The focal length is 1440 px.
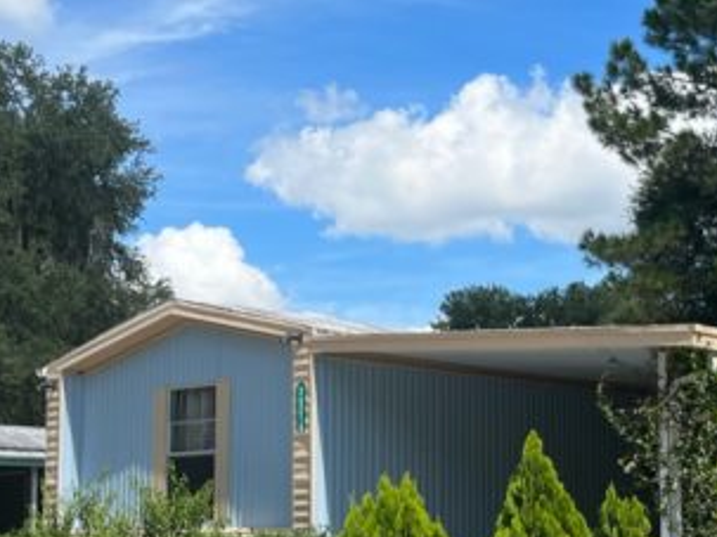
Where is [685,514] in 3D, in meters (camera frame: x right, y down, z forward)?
(2.41, 1.82, 10.41)

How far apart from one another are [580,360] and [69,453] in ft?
19.6

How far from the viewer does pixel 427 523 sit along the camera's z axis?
7.68 metres

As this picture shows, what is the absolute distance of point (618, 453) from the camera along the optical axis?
54.7 feet

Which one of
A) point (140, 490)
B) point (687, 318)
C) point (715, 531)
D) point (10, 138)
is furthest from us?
point (10, 138)

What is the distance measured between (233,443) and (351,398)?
4.68 feet

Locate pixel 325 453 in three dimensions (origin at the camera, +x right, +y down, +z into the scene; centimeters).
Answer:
(-30, 165, 1284)

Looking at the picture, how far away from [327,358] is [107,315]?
92.7ft

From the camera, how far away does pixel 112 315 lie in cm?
4066

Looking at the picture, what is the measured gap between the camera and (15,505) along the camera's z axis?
1023 inches

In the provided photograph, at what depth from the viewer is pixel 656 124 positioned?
26733mm

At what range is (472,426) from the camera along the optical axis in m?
14.6

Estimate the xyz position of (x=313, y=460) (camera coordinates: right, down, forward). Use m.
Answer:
(-0.40, 1.69, 12.69)

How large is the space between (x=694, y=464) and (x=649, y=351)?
1487mm

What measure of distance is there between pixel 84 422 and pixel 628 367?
599 centimetres

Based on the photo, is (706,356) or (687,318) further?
(687,318)

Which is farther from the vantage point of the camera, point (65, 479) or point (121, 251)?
point (121, 251)

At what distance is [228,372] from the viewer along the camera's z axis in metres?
14.1

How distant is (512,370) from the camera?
1459 cm

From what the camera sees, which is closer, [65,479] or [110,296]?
[65,479]

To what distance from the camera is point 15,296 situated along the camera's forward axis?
38.3 m

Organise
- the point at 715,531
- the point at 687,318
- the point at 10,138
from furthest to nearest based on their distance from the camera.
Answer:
1. the point at 10,138
2. the point at 687,318
3. the point at 715,531

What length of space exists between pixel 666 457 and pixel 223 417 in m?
5.09
